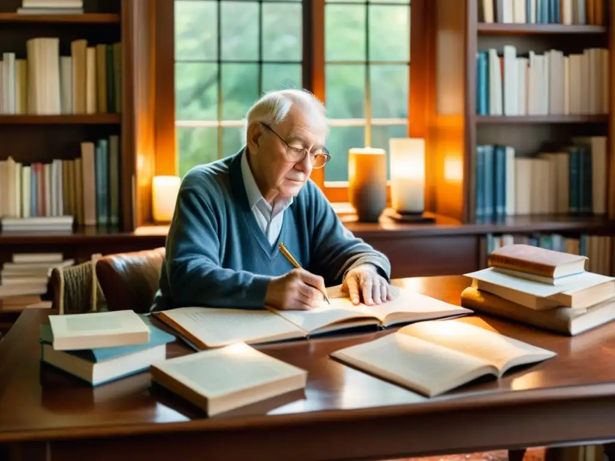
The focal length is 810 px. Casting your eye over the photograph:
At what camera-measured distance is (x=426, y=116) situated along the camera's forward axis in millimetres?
3885

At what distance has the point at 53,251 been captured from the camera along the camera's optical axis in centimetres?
324

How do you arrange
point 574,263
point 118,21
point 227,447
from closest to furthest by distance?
point 227,447
point 574,263
point 118,21

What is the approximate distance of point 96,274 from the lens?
2.30 meters

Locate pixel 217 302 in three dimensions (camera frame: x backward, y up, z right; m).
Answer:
(-1.94, -0.17, -0.22)

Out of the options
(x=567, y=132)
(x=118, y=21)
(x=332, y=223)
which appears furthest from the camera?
(x=567, y=132)

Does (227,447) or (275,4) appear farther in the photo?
(275,4)

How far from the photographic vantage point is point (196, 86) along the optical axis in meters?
3.71

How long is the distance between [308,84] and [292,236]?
1.47 meters

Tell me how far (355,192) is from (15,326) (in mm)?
1877

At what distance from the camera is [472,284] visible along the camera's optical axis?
6.93 ft

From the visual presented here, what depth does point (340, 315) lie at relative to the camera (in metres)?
1.80

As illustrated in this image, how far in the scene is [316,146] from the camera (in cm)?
233

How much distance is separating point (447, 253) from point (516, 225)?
317 mm

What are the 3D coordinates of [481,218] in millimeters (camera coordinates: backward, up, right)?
(-3607, 52, 780)

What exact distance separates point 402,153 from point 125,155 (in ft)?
3.90

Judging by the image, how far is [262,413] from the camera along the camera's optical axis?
128cm

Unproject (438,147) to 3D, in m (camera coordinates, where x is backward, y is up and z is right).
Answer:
(-3.79, 0.39, 0.62)

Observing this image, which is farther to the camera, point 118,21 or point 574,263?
point 118,21

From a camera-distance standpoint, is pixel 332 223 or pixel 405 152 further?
pixel 405 152

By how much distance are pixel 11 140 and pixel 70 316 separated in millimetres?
2144

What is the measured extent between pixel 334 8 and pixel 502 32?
78cm

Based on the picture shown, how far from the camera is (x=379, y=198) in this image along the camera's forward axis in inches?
137
